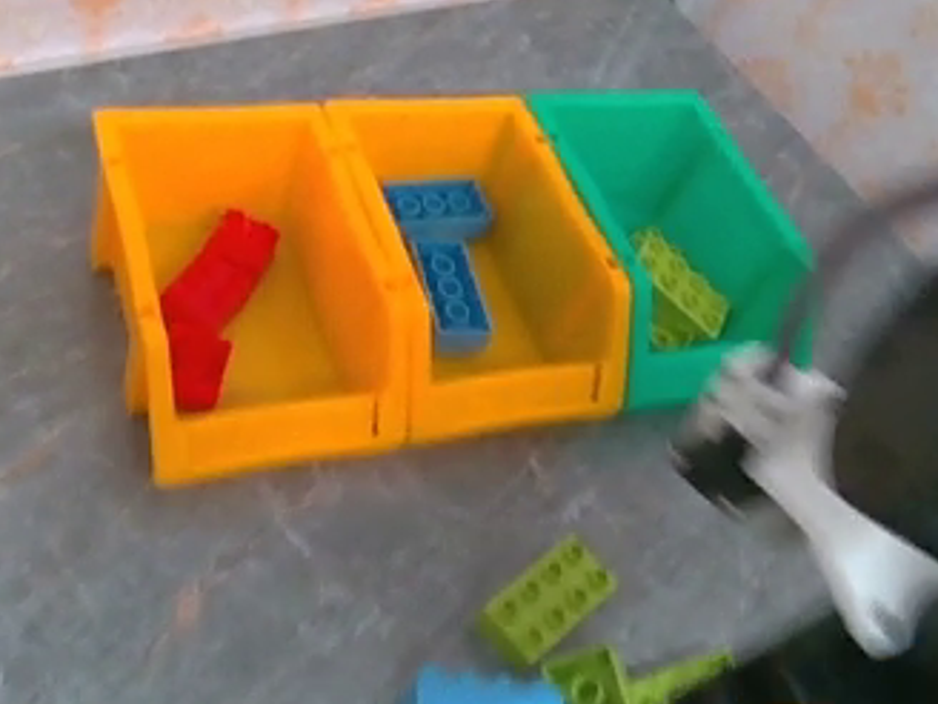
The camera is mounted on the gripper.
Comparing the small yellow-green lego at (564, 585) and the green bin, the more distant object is the green bin.
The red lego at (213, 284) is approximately 4 centimetres in width.
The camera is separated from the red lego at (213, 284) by 56 centimetres.
